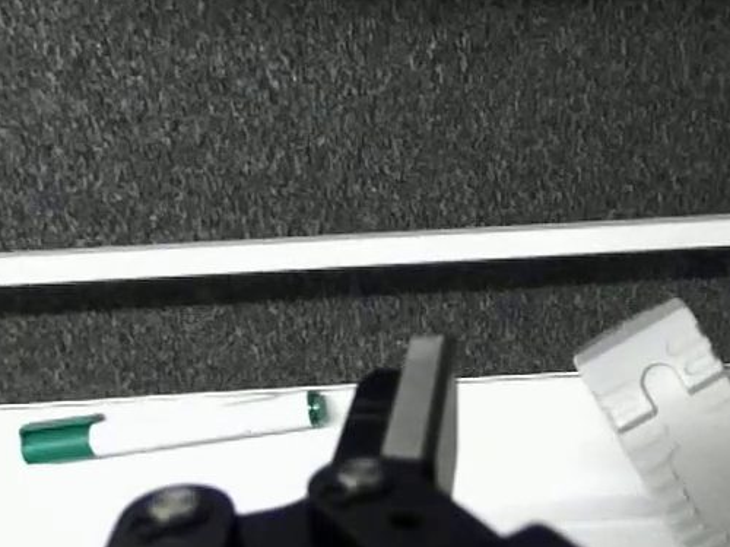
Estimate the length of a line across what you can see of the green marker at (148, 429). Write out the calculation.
True size ≈ 14.6 cm
Edge pixels: (21, 445), (327, 409)
Apparent size = √((327 - 21)² + (445 - 409)²) = 308 px
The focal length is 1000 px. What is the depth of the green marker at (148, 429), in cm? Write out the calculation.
Distance from the camera = focal length · true size / apparent size = 1000 · 14.6 / 308 = 47.4 cm
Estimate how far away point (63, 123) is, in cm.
107.1
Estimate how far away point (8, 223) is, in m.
1.114
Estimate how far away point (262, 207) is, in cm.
112.2
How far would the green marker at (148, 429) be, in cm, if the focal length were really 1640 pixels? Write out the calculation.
Distance from the camera = focal length · true size / apparent size = 1640 · 14.6 / 308 = 77.7 cm
